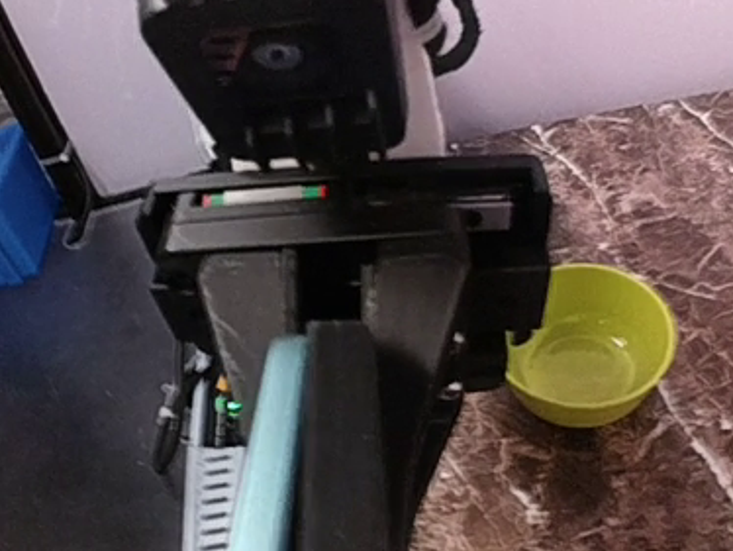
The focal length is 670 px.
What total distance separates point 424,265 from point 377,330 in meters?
0.018

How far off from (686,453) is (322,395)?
0.344 meters

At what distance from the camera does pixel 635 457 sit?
37.4cm

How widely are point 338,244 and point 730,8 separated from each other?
68.7cm

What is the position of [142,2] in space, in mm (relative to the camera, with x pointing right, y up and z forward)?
(-31, 39, 86)

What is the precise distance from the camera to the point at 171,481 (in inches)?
16.75

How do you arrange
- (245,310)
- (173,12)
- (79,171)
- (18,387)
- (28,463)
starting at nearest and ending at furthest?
(173,12) < (245,310) < (28,463) < (18,387) < (79,171)

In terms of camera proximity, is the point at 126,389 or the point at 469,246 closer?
the point at 469,246

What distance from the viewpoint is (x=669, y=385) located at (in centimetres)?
40.3

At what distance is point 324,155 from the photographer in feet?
0.416

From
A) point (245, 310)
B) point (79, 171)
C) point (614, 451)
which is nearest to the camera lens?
point (245, 310)

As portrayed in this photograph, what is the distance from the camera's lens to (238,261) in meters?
0.145

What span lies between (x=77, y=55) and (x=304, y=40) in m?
0.597

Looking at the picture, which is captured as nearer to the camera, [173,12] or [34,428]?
[173,12]

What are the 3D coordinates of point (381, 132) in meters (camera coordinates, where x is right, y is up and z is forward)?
(0.003, 0.026, 0.122)

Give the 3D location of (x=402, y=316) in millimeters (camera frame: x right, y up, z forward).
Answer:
(7, -8, 130)

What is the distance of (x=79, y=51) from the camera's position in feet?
1.940

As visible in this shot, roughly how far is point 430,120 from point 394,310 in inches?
3.22

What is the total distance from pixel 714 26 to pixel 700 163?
20.5 cm

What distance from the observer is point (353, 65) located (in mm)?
101

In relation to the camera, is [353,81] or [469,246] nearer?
[353,81]

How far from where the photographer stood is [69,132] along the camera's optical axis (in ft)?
2.130

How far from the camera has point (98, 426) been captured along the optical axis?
47.3cm
